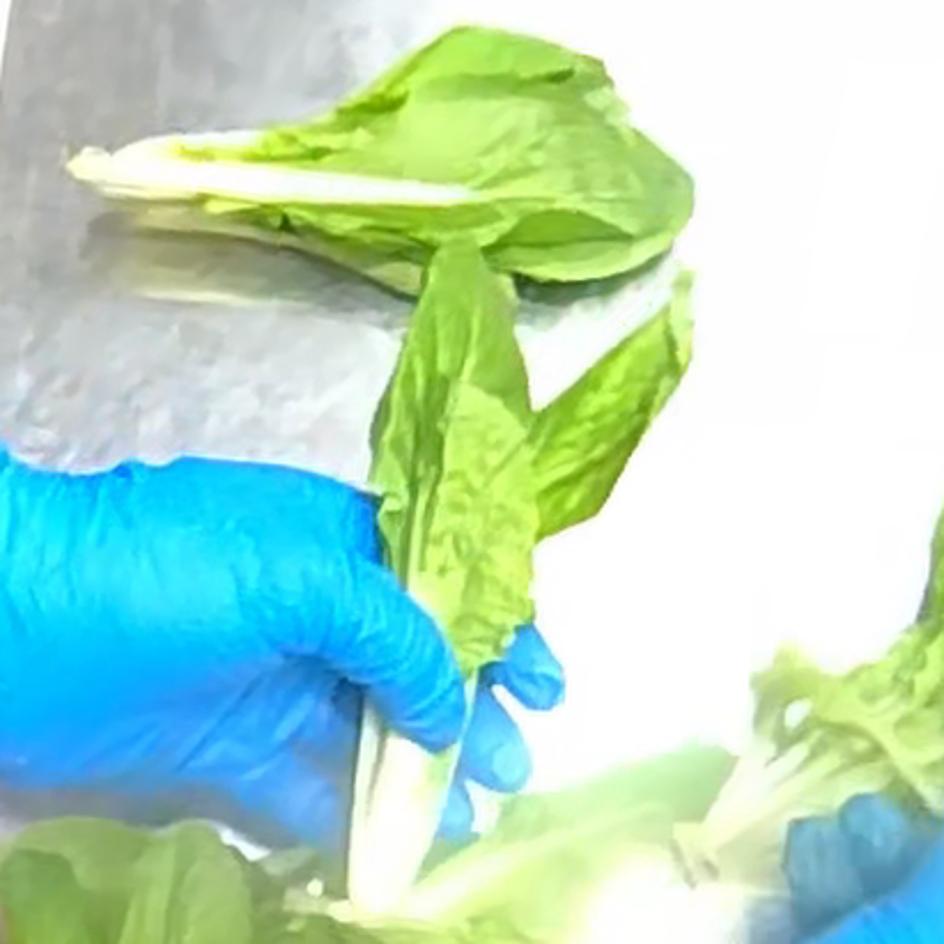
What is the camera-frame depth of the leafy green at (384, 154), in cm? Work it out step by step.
Edges: (70, 174), (677, 162)
Actual size parallel to the image plane: about 19.4 cm
Size in pixels = sqrt((677 - 70)^2 + (174 - 162)^2) = 607 px
Focal length: about 1700 px
Depth = focal length * actual size / size in pixels = 1700 * 19.4 / 607 = 54.3 cm
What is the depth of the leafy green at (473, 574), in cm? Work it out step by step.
Edges: (681, 281), (367, 910)
Actual size parallel to the image plane: about 16.7 cm
Size in pixels = sqrt((681 - 367)^2 + (910 - 281)^2) = 703 px
Depth = focal length * actual size / size in pixels = 1700 * 16.7 / 703 = 40.4 cm
